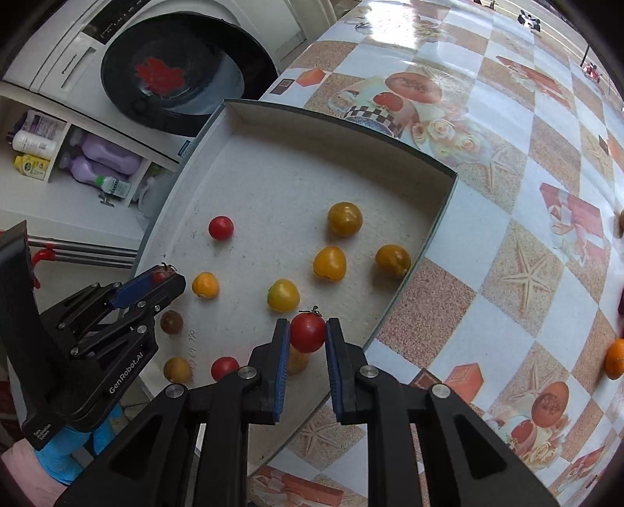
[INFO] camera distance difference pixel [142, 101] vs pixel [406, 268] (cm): 34
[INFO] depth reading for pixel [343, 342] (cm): 10
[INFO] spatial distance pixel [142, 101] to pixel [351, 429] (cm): 88
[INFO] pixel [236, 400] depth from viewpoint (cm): 6
